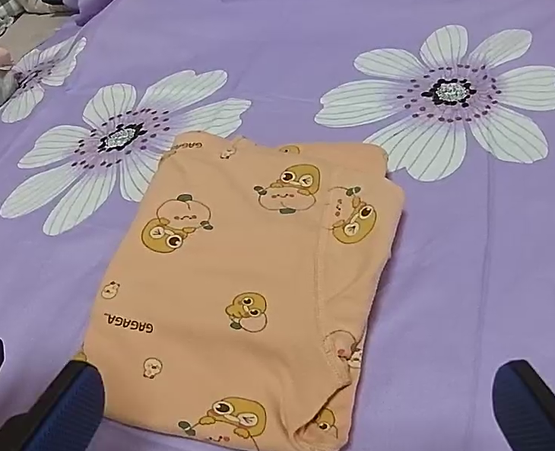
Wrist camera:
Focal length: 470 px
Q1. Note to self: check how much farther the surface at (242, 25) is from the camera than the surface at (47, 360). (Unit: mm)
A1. 275 mm.

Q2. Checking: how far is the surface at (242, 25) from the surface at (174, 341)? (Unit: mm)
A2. 444 mm.

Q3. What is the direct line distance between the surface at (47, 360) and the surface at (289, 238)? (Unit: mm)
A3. 191 mm.

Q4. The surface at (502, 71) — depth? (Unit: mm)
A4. 428 mm.

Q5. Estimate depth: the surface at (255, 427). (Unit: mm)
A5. 230 mm.

